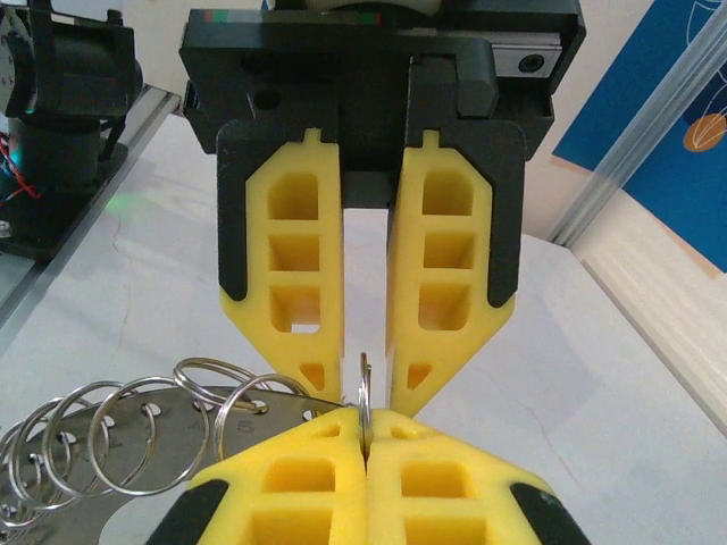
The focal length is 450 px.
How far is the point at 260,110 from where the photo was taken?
0.097m

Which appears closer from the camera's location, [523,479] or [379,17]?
[523,479]

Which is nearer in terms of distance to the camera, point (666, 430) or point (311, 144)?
point (311, 144)

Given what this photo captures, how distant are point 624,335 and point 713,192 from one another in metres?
0.247

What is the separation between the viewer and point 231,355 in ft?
1.066

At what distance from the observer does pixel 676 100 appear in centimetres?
71.1

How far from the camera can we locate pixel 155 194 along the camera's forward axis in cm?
44.1

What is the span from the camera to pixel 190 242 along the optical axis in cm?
40.5

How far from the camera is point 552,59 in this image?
10.9 centimetres

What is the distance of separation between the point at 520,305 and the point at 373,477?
0.544 m

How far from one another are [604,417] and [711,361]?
249 millimetres

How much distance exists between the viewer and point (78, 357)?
27.7 cm

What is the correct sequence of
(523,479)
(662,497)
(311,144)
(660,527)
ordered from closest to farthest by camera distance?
(523,479) < (311,144) < (660,527) < (662,497)

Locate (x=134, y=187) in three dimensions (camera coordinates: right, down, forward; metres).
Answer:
(-0.223, -0.083, 0.436)

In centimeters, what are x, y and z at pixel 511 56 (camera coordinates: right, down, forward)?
(3.7, -5.3, 10.8)

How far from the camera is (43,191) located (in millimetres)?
364

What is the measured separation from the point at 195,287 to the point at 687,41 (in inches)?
31.41

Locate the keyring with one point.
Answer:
(138,436)
